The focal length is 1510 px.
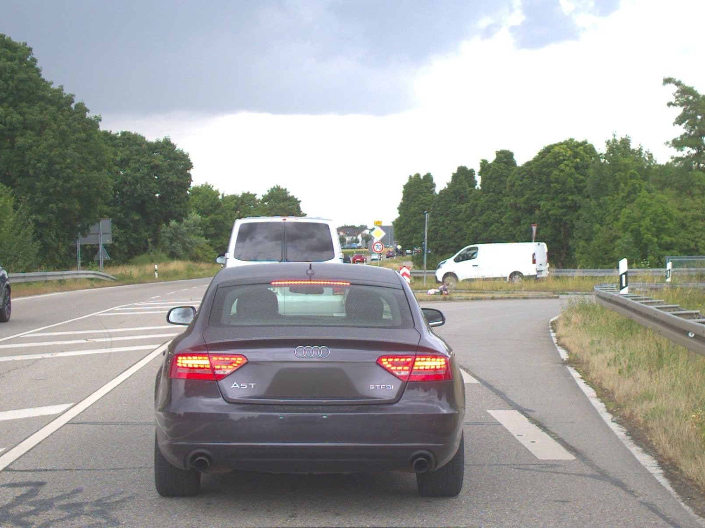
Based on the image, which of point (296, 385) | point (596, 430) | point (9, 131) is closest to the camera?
point (296, 385)

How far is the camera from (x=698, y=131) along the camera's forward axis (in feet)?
248

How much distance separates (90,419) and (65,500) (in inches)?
163

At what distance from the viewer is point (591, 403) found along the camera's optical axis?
47.9 feet

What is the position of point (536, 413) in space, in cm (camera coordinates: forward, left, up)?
(1382, -168, -136)

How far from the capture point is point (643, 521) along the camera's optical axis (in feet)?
27.6

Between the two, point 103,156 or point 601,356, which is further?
point 103,156

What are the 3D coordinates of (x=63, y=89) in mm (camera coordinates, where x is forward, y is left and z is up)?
(72454, 13876, 8347)

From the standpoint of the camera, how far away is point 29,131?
230 ft

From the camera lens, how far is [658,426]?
485 inches

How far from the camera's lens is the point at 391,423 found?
8.04 m

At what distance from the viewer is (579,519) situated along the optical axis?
8.45m

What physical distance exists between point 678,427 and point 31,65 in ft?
207

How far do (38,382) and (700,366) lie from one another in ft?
23.5

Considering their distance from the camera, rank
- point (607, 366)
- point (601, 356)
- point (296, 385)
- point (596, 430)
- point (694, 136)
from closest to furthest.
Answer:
point (296, 385)
point (596, 430)
point (607, 366)
point (601, 356)
point (694, 136)

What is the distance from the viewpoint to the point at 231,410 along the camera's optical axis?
8091 millimetres

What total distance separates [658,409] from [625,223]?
64.3 metres

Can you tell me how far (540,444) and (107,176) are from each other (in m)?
61.6

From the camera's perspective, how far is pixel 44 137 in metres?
69.6

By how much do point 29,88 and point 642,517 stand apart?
65.5 metres

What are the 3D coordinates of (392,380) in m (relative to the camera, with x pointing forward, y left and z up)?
(8.11, -0.22, -0.62)

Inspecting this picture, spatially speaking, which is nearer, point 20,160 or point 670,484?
point 670,484
